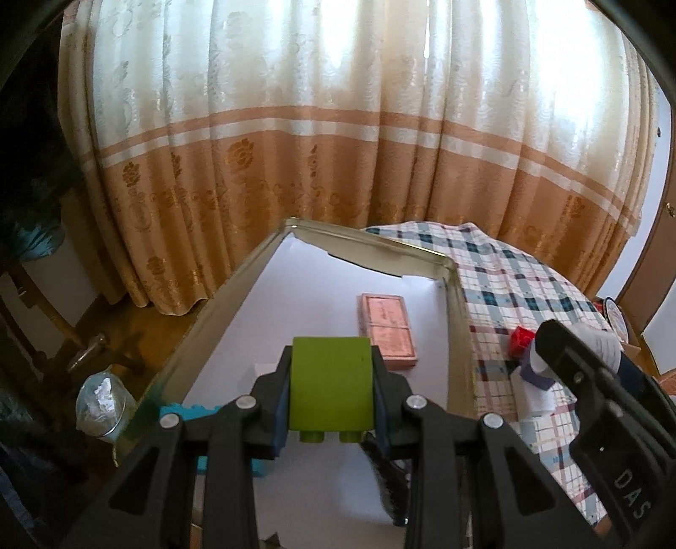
Tell me the distance from the camera to the curtain near x=338, y=148. Answer: 0.520 meters
Estimate the distance from the camera to the green toy block near x=331, y=380. Answer: 0.094 meters
Depth comparison between the white-lined metal tray near x=372, y=243 and pixel x=394, y=431: which is farther? Answer: the white-lined metal tray near x=372, y=243
Looking at this photo, what's the depth of pixel x=218, y=402? Answer: 0.165 meters
